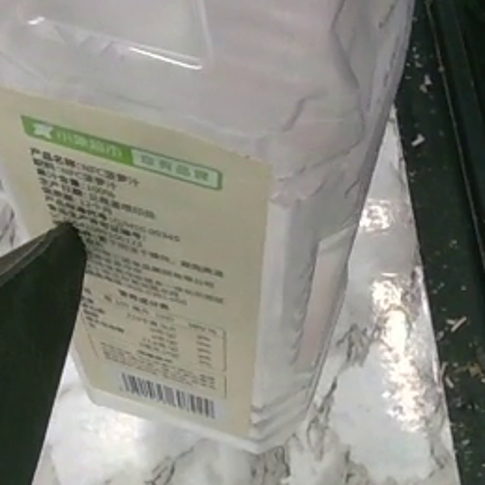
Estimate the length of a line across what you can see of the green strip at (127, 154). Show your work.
Physical size ≈ 3.4 cm
Endpoints: (23, 125), (221, 182)
Size in the image = √((221 − 23)² + (182 − 125)²) = 206 px
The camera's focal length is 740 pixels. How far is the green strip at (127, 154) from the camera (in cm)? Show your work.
Distance from the camera = focal length × physical size ÷ size in the image = 740 × 3.4 ÷ 206 = 12.2 cm
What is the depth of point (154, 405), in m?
0.199
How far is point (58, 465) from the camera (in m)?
0.295
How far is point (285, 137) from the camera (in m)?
0.110
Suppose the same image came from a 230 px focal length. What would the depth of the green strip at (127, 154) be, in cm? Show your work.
Distance from the camera = focal length × physical size ÷ size in the image = 230 × 3.4 ÷ 206 = 3.8 cm
